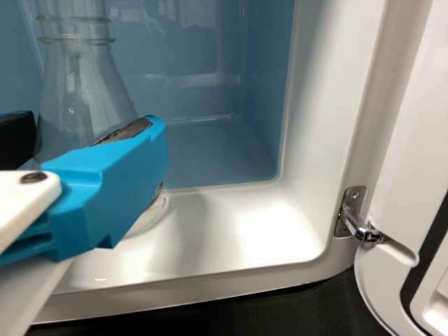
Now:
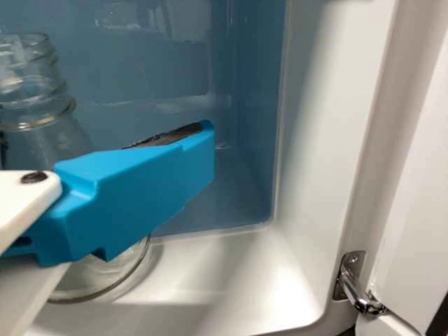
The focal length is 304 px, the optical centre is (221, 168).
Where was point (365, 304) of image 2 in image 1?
[364, 232]
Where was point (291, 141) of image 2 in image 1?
[300, 92]
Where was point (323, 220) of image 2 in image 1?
[327, 160]
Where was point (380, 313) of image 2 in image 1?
[378, 241]
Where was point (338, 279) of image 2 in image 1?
[339, 215]
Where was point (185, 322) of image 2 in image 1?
[197, 256]
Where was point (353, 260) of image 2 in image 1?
[354, 196]
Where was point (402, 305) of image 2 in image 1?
[397, 230]
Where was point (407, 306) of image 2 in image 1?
[403, 230]
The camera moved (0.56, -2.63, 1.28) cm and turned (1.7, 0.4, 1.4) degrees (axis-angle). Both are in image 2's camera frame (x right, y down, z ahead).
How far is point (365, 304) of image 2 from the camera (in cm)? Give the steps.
In image 1: (364, 232)
Lens distortion: small
With the camera's turn undone = (364, 232) rotated by (-1.7, -0.4, -1.4) degrees = (364, 238)
Parallax in y = 238 - 304 = -66 px
Pixels from centre = 238 - 168 = 70 px
Depth = (focal length · move down - pixels from centre · move ahead) / parallax = (304 · (-2.63) - 70 · 1.28) / (-66) = (-799.52 - 89.6) / (-66) = -889.12 / (-66) = 13.5 cm
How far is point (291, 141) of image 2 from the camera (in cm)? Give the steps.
In image 1: (300, 92)
Lens distortion: small
With the camera's turn undone = (300, 92) rotated by (-1.7, -0.4, -1.4) degrees = (295, 100)
Parallax in y = 100 - 141 = -41 px
Pixels from centre = 100 - 168 = -68 px
Depth = (focal length · move down - pixels from centre · move ahead) / parallax = (304 · (-2.63) - (-68) · 1.28) / (-41) = (-799.52 - (-87.04)) / (-41) = -712.48 / (-41) = 17.4 cm
